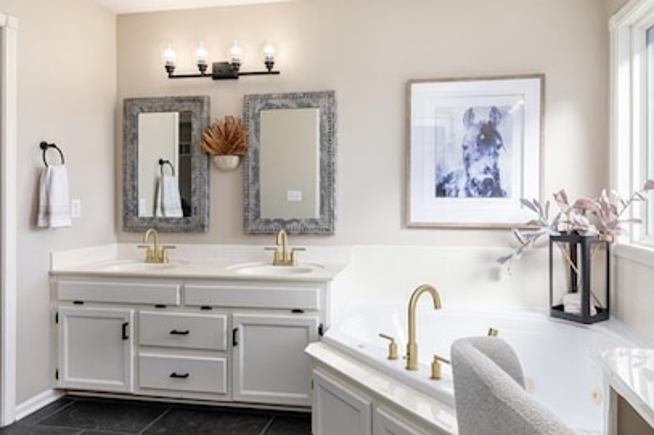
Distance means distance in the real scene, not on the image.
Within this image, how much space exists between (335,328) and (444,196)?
3.60 ft

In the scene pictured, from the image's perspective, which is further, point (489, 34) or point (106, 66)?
point (106, 66)

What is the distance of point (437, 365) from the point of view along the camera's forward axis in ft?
5.78

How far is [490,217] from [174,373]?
2085 mm

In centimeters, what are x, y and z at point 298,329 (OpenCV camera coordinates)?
(-15, 61, 264)

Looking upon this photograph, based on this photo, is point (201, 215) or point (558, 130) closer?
point (558, 130)

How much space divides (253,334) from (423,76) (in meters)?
1.88

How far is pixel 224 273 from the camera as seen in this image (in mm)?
2774

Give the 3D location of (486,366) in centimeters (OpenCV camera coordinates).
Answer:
(28, 26, 84)

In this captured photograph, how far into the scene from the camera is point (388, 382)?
188cm

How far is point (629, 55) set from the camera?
2.44m

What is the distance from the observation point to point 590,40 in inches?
106

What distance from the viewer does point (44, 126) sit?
286cm

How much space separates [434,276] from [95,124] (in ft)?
8.13

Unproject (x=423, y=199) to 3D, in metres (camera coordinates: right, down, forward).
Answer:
(0.61, -0.11, 2.97)

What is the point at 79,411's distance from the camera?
9.42 feet

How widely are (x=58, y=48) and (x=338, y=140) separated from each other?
180cm

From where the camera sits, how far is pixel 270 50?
3.08 m

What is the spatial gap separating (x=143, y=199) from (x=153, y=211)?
0.11 m

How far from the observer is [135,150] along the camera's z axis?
11.2 ft
